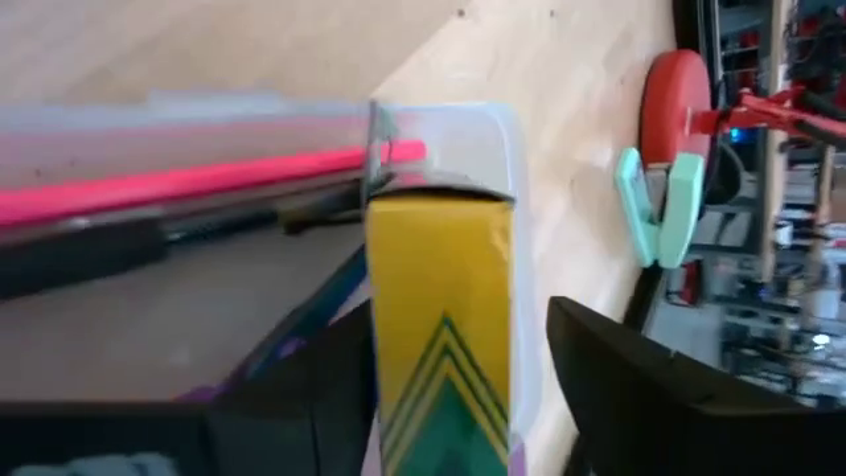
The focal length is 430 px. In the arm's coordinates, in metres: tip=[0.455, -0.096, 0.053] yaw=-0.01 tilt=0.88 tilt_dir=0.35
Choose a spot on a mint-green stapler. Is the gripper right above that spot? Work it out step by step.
Mint-green stapler: pixel (658, 226)
Going straight down, the gripper lands at: (331, 285)
Error right in the image ≈ 0.307 m
Error up in the image ≈ 0.010 m
Image right, in the arm's axes = (cos(yaw), sin(yaw)) = (cos(-0.01), sin(-0.01)) = (1.000, -0.010)
Image up, in the arm's axes = (-sin(yaw), cos(yaw)) = (0.010, 1.000)
Move = error right * image right + error up * image up = 0.307 * (1.000, -0.010) + 0.010 * (0.010, 1.000) = (0.307, 0.007) m
New position = tip + move = (0.455, -0.096) + (0.307, 0.007) = (0.762, -0.089) m
Distance to move = sqrt(0.307^2 + 0.007^2) = 0.307 m
Lined up (within 0.02 m)? 0.307 >= 0.02, so no
